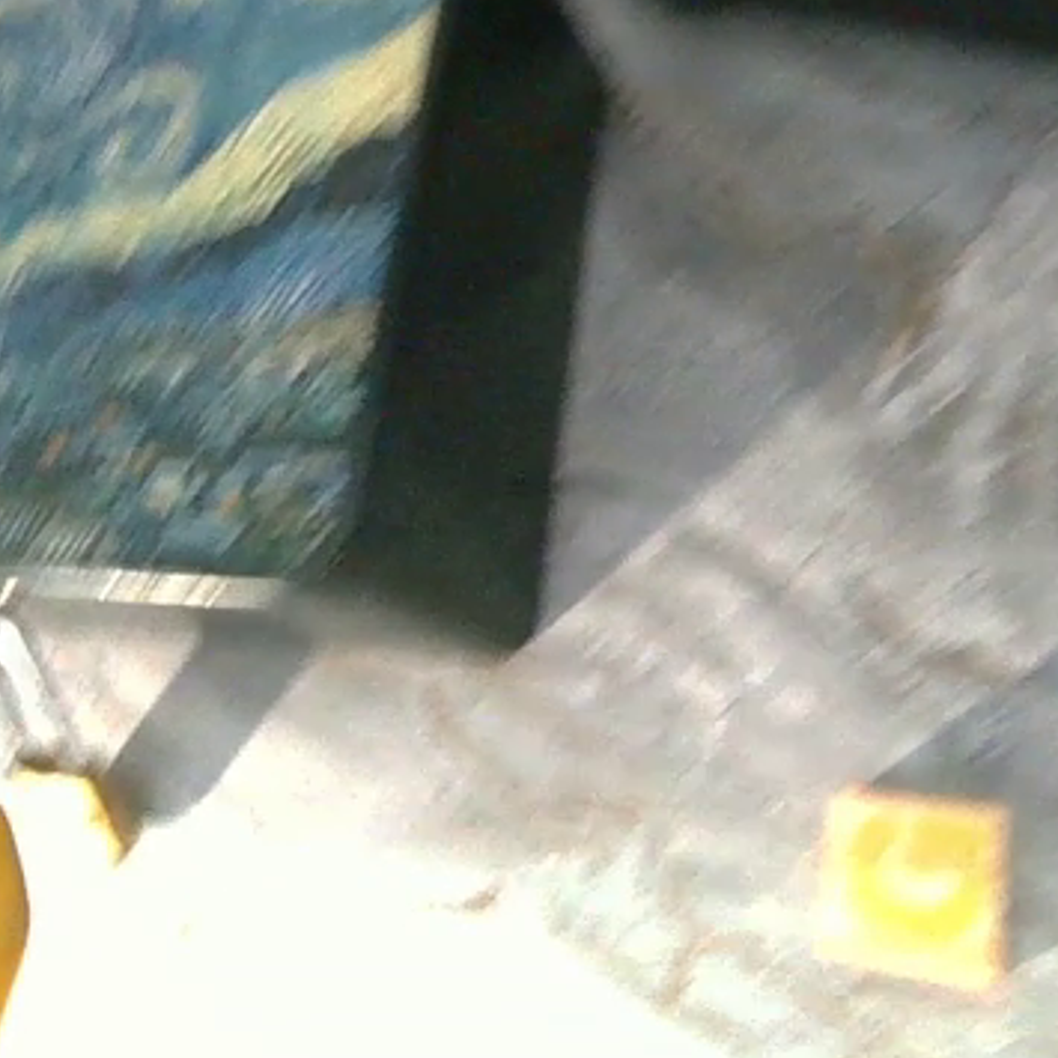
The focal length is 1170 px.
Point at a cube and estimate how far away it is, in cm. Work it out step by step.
Location: (913, 880)
Edges: (906, 979), (926, 795)
Size in pixels = sqrt((926 - 906)**2 + (979 - 795)**2) = 185 px
Actual size ~ 3.2 cm
Distance from the camera = focal length * actual size / size in pixels = 1170 * 3.2 / 185 = 20.2 cm
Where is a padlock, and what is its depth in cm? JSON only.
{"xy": [46, 755], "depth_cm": 32.6}
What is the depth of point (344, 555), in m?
0.204
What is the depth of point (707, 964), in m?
0.235
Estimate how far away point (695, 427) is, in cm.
27.8
